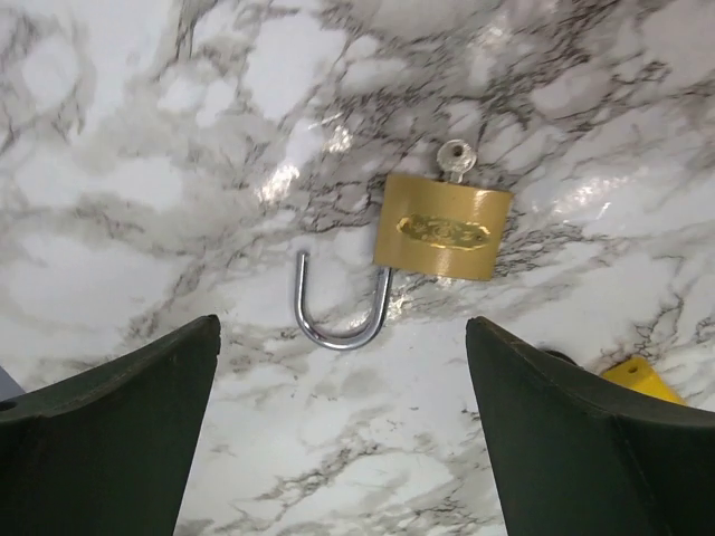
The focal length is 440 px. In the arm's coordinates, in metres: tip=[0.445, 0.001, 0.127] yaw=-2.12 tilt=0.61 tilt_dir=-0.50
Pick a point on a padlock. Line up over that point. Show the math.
Padlock: pixel (440, 228)
Spot straight below the gripper: (356, 254)
Offset right in the picture ≈ 0.046 m
Offset up in the picture ≈ 0.019 m
Picture right, in the arm's axes = (cos(yaw), sin(yaw)) = (cos(-2.12), sin(-2.12)) = (-0.522, -0.853)
Picture up, in the arm's axes = (-sin(yaw), cos(yaw)) = (0.853, -0.522)
Move = offset right × picture right + offset up × picture up = 0.046 × (-0.522, -0.853) + 0.019 × (0.853, -0.522) = (-0.008, -0.049) m
New position = tip + move = (0.445, 0.001) + (-0.008, -0.049) = (0.437, -0.048) m
Length of the move = √((-0.008)² + (-0.049)²) = 0.050 m
Lined up already (within 0.02 m)? 0.050 ≥ 0.02, so no
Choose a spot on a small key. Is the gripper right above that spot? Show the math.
Small key: pixel (455, 155)
Spot straight below the gripper: (356, 254)
Offset right in the picture ≈ 0.054 m
Offset up in the picture ≈ 0.056 m
Picture right, in the arm's axes = (cos(yaw), sin(yaw)) = (cos(-2.12), sin(-2.12)) = (-0.522, -0.853)
Picture up, in the arm's axes = (-sin(yaw), cos(yaw)) = (0.853, -0.522)
Move = offset right × picture right + offset up × picture up = 0.054 × (-0.522, -0.853) + 0.056 × (0.853, -0.522) = (0.020, -0.075) m
New position = tip + move = (0.445, 0.001) + (0.020, -0.075) = (0.465, -0.074) m
Length of the move = √(0.020² + (-0.075)²) = 0.078 m
Lined up (within 0.02 m)? 0.078 ≥ 0.02, so no
